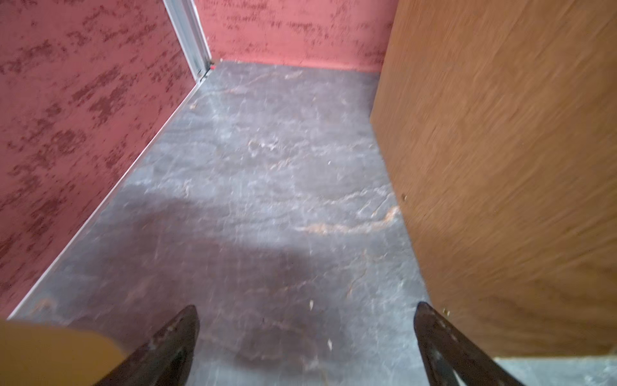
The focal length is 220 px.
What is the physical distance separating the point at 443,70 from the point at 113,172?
16.21 inches

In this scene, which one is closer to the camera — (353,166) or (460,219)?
(460,219)

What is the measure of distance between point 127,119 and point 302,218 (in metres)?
0.306

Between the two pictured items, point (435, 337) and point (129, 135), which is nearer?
point (435, 337)

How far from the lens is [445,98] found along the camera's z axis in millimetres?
152

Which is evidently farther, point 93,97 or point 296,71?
point 296,71

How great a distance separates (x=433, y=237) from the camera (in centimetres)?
17.3

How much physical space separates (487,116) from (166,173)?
0.304m

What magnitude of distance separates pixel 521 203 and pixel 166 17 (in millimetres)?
494

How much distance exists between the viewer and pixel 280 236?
215 millimetres

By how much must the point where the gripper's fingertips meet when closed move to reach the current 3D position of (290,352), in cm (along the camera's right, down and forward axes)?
(-1.1, 6.1, 6.8)

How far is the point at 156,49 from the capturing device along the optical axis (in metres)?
0.347

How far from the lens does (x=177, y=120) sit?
31.9cm

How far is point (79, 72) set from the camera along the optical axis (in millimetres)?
255

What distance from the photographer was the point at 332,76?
0.381 metres

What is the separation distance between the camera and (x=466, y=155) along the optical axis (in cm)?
13.5

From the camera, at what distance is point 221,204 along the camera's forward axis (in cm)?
23.6

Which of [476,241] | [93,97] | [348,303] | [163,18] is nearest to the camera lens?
[476,241]

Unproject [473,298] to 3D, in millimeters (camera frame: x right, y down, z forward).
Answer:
(101, 60, 131)

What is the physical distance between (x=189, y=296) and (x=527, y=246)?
22.5 centimetres

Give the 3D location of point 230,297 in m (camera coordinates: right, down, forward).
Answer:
(-0.064, 0.083, 0.184)

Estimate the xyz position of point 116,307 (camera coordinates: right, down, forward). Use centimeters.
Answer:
(-15.8, 9.0, 18.1)

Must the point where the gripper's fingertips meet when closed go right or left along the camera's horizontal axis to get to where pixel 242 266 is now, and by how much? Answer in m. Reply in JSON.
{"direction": "left", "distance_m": 0.057}

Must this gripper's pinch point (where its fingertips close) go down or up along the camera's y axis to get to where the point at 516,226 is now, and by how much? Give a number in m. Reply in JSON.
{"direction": "up", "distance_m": 0.035}

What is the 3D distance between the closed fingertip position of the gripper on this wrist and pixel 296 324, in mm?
91

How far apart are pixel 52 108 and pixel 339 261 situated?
0.342 metres

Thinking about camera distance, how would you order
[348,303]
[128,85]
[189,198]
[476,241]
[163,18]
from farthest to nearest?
[163,18]
[128,85]
[189,198]
[348,303]
[476,241]
